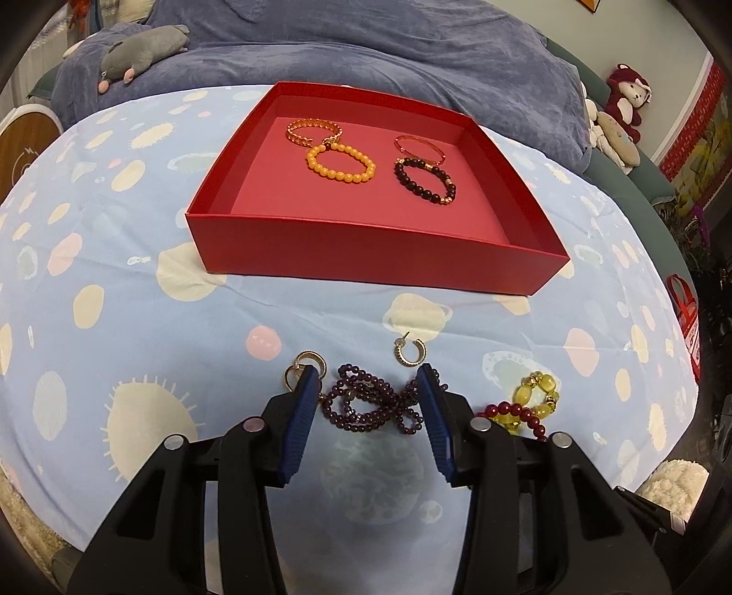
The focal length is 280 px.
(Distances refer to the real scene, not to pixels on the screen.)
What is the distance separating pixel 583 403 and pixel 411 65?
1.055 m

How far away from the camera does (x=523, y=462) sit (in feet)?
0.201

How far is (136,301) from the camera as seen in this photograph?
0.132 meters

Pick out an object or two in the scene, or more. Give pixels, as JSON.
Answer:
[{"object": "rings", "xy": [306, 363]}]

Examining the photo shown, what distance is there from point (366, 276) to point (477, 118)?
0.900 metres

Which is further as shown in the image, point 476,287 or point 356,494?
point 476,287

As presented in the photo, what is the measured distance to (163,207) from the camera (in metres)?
0.174

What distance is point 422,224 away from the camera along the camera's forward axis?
21.5 cm

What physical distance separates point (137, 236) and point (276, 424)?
7.12 inches

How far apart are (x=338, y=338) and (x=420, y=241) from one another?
6.8 centimetres

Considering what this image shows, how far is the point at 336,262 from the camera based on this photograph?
15.3 centimetres

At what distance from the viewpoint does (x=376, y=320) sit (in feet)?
0.532

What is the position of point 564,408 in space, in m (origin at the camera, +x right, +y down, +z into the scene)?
(0.144, 0.080, 0.155)

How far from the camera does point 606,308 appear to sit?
225mm

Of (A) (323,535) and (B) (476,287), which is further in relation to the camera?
(B) (476,287)

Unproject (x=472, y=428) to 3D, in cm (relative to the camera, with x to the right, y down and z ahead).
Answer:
(3.2, 3.9, 7.3)

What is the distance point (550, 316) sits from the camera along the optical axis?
0.643 ft

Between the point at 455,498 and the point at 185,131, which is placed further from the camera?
the point at 185,131
